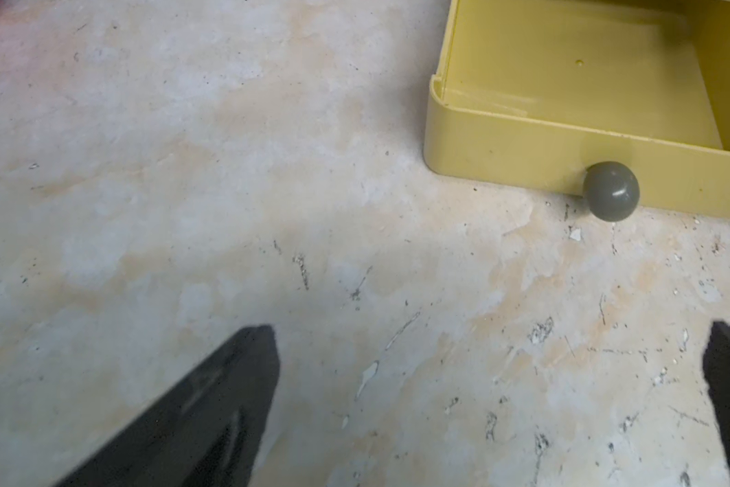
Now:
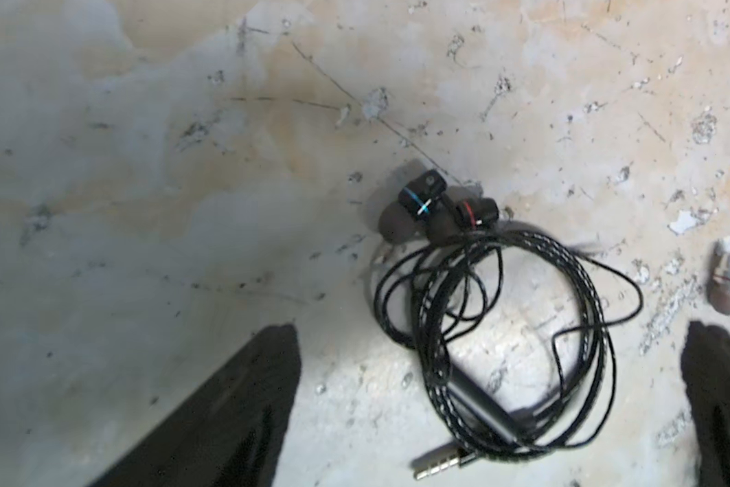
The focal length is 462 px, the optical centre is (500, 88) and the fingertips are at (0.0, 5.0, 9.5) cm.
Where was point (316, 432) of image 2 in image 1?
out of view
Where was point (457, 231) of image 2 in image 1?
out of view
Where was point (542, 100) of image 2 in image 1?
[580, 441]
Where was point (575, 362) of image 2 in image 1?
out of view
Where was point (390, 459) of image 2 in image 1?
out of view
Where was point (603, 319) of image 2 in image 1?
out of view
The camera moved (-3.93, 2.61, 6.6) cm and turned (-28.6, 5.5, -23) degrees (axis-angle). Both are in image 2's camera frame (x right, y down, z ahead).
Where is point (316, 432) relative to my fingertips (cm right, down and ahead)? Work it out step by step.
Same point in image 1: out of view, so can't triangulate
Estimated depth ~ 13.2 cm
Right of the camera ~ -5.2 cm
Down from the camera ~ 9.2 cm
From the fingertips = (right, down, depth) - fingertips = (-5.2, 9.2, 13.2) - (0.0, 5.0, 9.5) = (-5.2, 4.2, 3.7) cm
Would the fingertips close on that exact spot? no
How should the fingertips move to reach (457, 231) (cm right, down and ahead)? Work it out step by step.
Same point in image 1: out of view, so can't triangulate
Estimated depth ~ 14.6 cm
Right of the camera ~ -1.4 cm
Down from the camera ~ 4.2 cm
From the fingertips = (right, down, depth) - fingertips = (-1.4, 4.2, 14.6) - (0.0, 5.0, 9.5) = (-1.4, -0.8, 5.1) cm
Would the fingertips close on that exact spot? no
